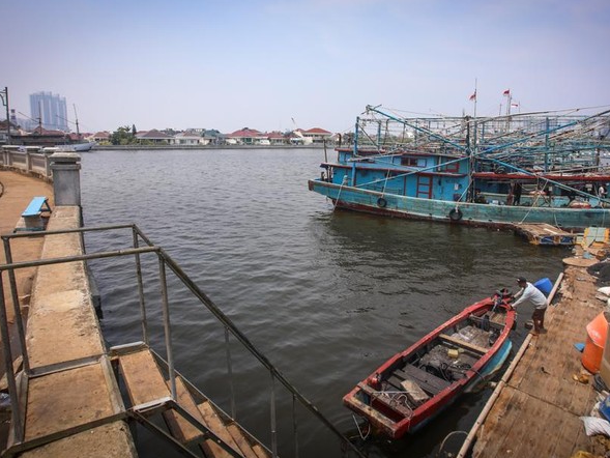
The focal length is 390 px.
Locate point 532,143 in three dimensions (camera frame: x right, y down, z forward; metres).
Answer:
(13.60, -5.09, 22.17)

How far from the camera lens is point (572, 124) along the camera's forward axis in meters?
18.4

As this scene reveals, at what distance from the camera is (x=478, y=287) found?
13771 mm

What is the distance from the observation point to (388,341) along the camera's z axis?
33.1 ft

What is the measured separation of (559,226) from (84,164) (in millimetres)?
68148

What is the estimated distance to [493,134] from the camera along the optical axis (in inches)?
1055

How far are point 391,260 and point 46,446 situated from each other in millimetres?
14744

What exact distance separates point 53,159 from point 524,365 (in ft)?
47.0

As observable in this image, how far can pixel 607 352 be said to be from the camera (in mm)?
6209

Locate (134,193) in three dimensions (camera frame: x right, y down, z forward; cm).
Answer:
(-1414, -298, 3339)

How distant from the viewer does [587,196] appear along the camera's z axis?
64.3 ft

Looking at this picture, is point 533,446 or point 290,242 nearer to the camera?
point 533,446

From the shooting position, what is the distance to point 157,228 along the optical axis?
21.3 meters

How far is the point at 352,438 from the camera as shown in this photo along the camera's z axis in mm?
6858

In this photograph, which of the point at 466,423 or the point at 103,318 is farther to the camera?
the point at 103,318

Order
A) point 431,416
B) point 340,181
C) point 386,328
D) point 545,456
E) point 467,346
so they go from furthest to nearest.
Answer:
1. point 340,181
2. point 386,328
3. point 467,346
4. point 431,416
5. point 545,456

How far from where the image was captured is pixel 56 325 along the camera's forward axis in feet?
17.8

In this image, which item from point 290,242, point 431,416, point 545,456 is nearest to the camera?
point 545,456

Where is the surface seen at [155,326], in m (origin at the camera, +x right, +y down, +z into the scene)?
(-3.91, 2.59, 10.54)

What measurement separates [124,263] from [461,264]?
44.3ft

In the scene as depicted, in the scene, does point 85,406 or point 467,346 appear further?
point 467,346

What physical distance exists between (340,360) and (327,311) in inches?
103

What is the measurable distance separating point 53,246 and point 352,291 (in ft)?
28.3
